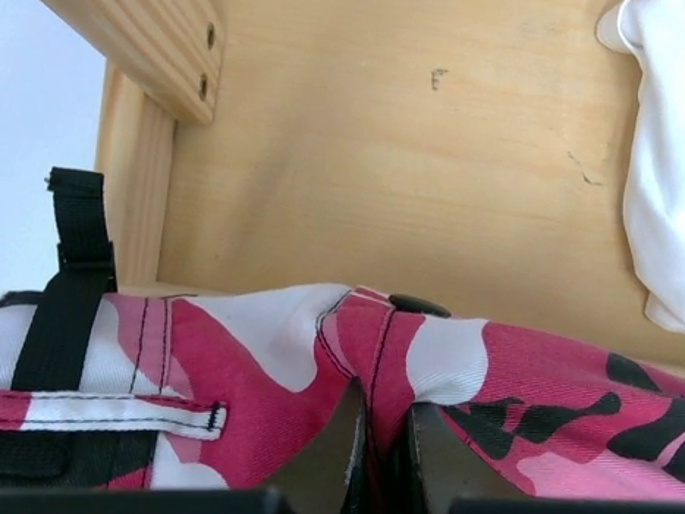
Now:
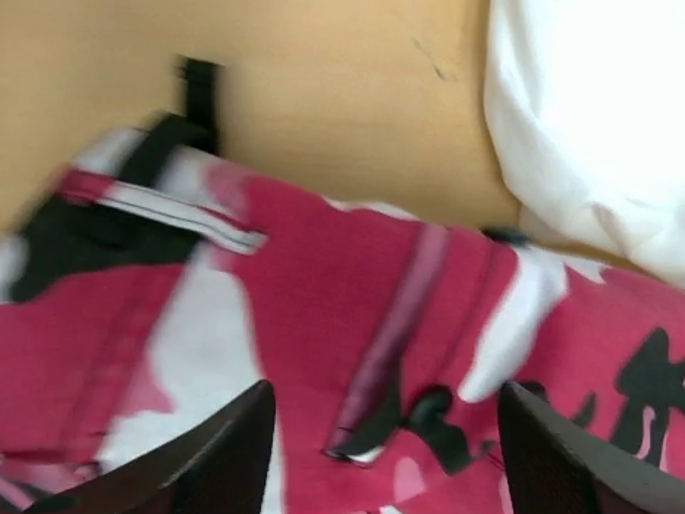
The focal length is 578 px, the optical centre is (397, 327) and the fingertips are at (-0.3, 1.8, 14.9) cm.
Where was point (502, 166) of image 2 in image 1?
[634, 258]
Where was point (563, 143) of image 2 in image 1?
out of view
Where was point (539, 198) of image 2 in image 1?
[666, 288]
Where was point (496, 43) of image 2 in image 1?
[638, 158]
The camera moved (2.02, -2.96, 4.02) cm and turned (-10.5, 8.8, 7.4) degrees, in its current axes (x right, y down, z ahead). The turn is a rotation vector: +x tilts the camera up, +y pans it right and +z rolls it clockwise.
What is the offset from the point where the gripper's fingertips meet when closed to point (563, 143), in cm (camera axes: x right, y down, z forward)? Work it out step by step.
Same point in image 1: out of view, so can't triangulate
Depth by eye ≈ 23.2 cm
Right of the camera = (x - centre x) * depth / focal length = (563 - 397) * 23.2 / 578 = 6.7 cm
Down from the camera = (y - centre y) * depth / focal length = (143 - 327) * 23.2 / 578 = -7.4 cm
From the fingertips = (right, down, depth) - fingertips = (6.7, -7.4, 23.2) - (-0.3, 1.8, 14.9) = (7.0, -9.2, 8.3) cm
Between the fingers? no
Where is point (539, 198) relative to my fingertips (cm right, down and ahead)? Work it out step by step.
Same point in image 1: (666, 288)
Lens distortion: small
Corrected for the turn = (666, 288) rotated by (10.5, -8.8, -7.4) degrees = (558, 156)
Shift in y = 156 - 198 = -42 px
Pixels from centre = 156 - 327 = -171 px
Depth = (focal length * move down - pixels from centre * move ahead) / shift = (578 * (-2.96) - (-171) * 4.02) / (-42) = (-1710.88 - (-687.42)) / (-42) = -1023.46 / (-42) = 24.4 cm
Right of the camera = (x - centre x) * depth / focal length = (539 - 397) * 24.4 / 578 = 6.0 cm
Down from the camera = (y - centre y) * depth / focal length = (198 - 327) * 24.4 / 578 = -5.4 cm
From the fingertips = (right, down, depth) - fingertips = (6.0, -5.4, 24.4) - (-0.3, 1.8, 14.9) = (6.3, -7.2, 9.5) cm
Between the fingers? no
